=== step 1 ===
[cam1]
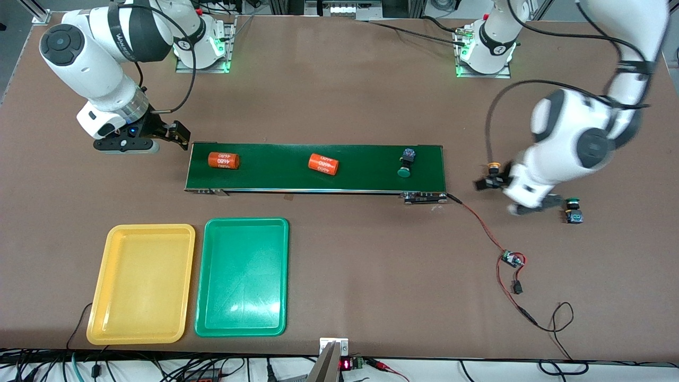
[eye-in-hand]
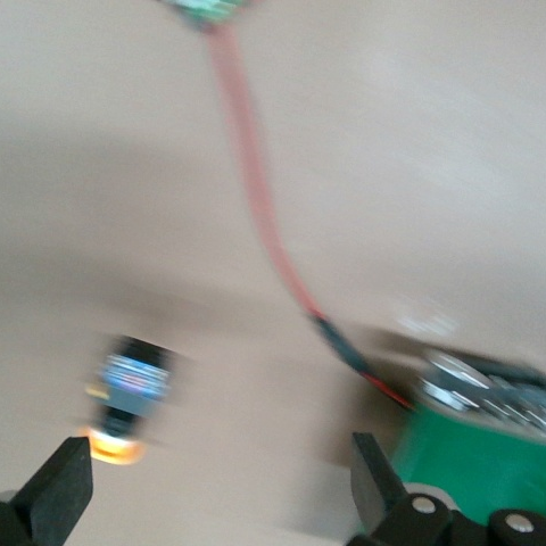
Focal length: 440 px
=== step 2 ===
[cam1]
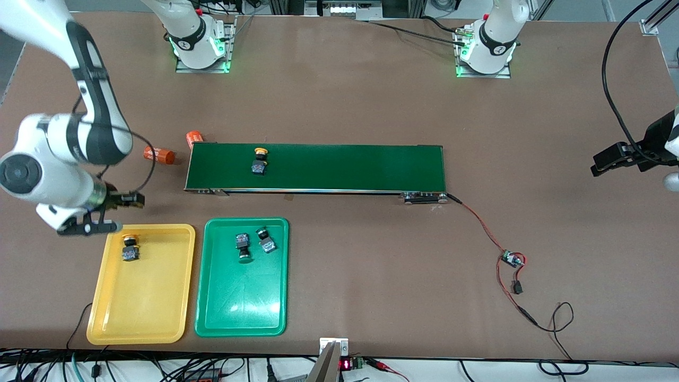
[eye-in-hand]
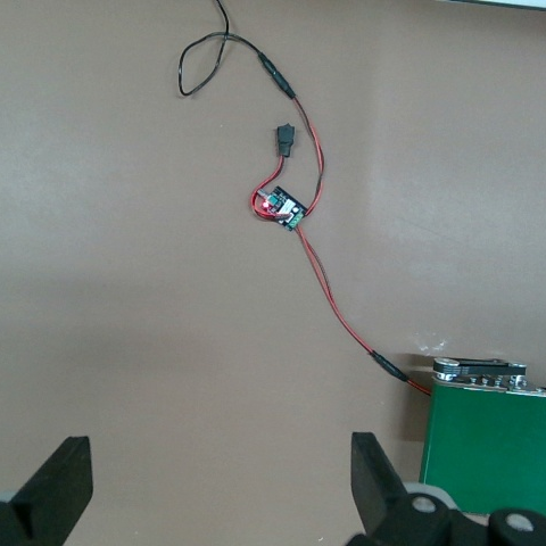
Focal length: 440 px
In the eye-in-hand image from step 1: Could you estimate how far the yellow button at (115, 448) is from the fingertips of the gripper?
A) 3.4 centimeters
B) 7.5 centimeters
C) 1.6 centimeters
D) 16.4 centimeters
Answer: D
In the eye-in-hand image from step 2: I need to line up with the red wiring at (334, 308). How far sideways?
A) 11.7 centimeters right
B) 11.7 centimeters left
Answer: A
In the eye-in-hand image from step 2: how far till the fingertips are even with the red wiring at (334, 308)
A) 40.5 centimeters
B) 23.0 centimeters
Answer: A
